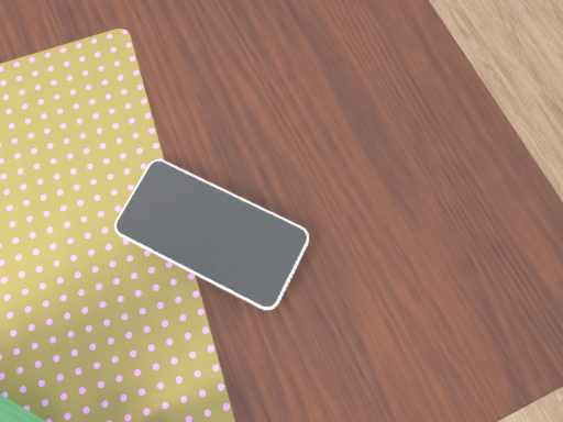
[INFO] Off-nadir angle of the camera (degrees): 14
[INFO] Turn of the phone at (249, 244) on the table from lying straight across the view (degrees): 27
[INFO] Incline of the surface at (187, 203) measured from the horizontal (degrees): 0
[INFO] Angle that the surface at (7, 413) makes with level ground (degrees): 90
